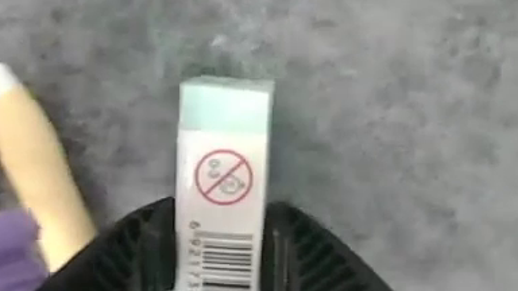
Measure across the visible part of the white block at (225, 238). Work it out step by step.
Actual size ≈ 1.6 cm
Edges: (177, 236), (261, 241)
Apparent size = √((261 - 177)² + (241 - 236)²) = 84 px
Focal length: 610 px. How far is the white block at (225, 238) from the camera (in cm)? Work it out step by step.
Distance = focal length · actual size / apparent size = 610 · 1.6 / 84 = 11.6 cm
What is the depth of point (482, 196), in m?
0.125
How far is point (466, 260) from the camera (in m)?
0.128
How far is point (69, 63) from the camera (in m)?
0.122
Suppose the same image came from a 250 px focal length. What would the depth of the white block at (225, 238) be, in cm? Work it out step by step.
Distance = focal length · actual size / apparent size = 250 · 1.6 / 84 = 4.8 cm
